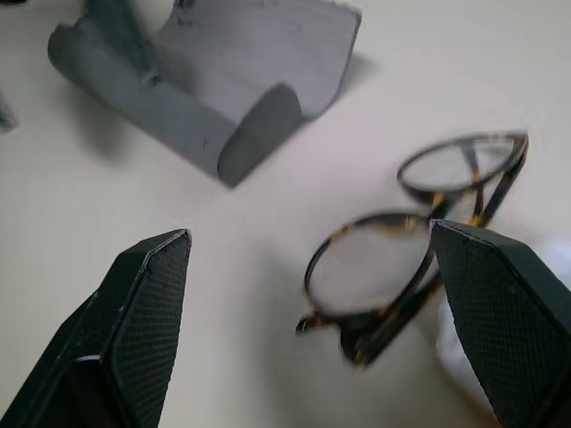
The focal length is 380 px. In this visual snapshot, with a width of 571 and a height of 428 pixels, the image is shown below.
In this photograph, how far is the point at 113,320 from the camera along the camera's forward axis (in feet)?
0.197

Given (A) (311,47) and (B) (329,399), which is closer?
(B) (329,399)

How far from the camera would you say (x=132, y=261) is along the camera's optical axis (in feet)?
0.237

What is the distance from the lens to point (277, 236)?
0.165 metres

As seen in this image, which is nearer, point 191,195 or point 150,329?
point 150,329

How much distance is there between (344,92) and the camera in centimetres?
22.2

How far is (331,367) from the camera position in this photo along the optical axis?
132 millimetres

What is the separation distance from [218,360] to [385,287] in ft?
0.224

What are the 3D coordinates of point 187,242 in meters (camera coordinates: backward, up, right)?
(-0.097, -0.007, -0.025)

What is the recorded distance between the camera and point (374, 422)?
0.390 feet

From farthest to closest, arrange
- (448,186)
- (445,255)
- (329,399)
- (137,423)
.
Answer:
(448,186) > (329,399) > (445,255) > (137,423)

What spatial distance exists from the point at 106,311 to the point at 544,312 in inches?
2.80

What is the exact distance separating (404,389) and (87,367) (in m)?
0.103

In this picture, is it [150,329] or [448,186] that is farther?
[448,186]

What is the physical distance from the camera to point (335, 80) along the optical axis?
21.7 cm

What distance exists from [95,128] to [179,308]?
16.6 cm

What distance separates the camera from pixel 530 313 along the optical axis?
2.54 inches

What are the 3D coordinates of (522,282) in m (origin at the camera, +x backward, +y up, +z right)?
(-0.068, -0.012, 0.042)

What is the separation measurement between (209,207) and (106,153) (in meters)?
0.071

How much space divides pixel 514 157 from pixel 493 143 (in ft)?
0.041

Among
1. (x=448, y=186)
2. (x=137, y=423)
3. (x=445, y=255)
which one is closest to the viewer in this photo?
(x=137, y=423)

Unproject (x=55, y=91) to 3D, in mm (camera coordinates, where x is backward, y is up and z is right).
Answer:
(-235, 78, -145)

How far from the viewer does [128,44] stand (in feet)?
0.591
